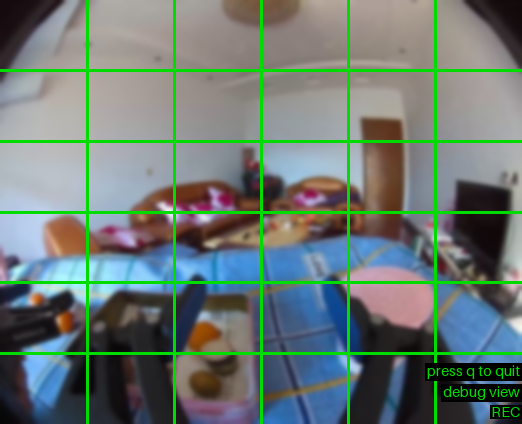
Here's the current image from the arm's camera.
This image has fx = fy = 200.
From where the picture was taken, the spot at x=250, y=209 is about 3.2 metres away.
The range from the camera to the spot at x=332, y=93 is 3.4 metres.
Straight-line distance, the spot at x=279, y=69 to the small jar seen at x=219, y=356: 3.9 metres.
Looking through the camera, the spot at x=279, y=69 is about 2.8 metres away.
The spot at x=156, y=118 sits 2.3 metres from the camera.
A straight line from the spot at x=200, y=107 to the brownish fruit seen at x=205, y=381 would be 3.9 metres long.
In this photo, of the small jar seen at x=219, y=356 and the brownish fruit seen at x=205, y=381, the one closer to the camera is the brownish fruit.
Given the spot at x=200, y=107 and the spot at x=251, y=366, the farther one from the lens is the spot at x=200, y=107.
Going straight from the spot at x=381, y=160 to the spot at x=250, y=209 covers 2.8 metres.
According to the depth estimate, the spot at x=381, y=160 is 3.4 metres from the camera.
